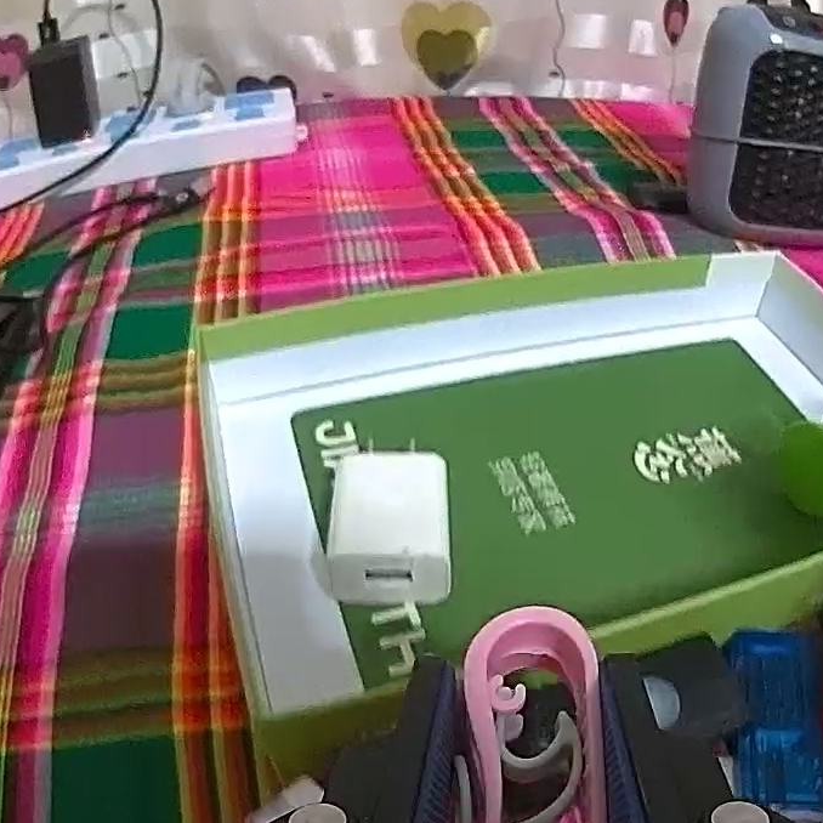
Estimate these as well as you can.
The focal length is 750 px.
Q: Does the width of the white charger plug fall short of 1.8cm?
A: No
Q: in the image, relative to the green card, is the white charger plug left or right?
A: Left
